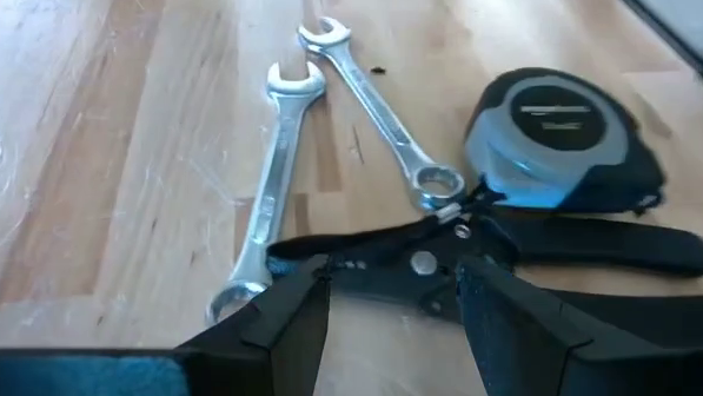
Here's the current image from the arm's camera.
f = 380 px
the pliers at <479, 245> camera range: 13.4 cm
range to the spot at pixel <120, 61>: 19.5 cm
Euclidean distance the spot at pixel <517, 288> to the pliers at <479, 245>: 5.4 cm
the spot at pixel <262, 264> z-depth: 13.2 cm
